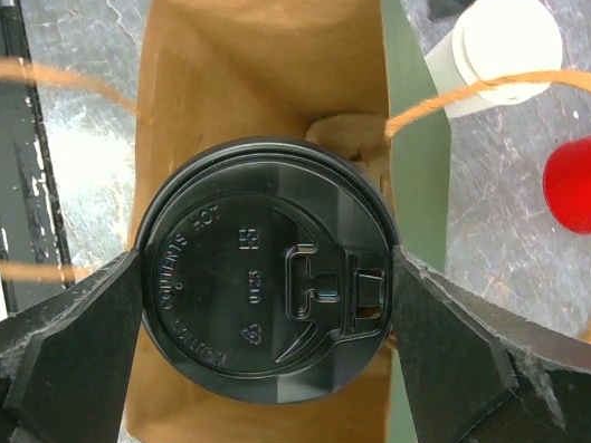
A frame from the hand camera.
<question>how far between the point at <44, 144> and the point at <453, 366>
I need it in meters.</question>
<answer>~0.406 m</answer>
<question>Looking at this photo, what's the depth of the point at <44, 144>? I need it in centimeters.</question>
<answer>~40.4 cm</answer>
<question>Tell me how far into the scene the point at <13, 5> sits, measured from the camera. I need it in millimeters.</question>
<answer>~403 mm</answer>
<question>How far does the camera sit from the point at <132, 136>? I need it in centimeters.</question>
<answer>~42.3 cm</answer>
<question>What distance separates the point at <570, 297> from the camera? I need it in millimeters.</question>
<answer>~535 mm</answer>
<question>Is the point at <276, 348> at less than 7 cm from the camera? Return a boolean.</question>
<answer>false</answer>
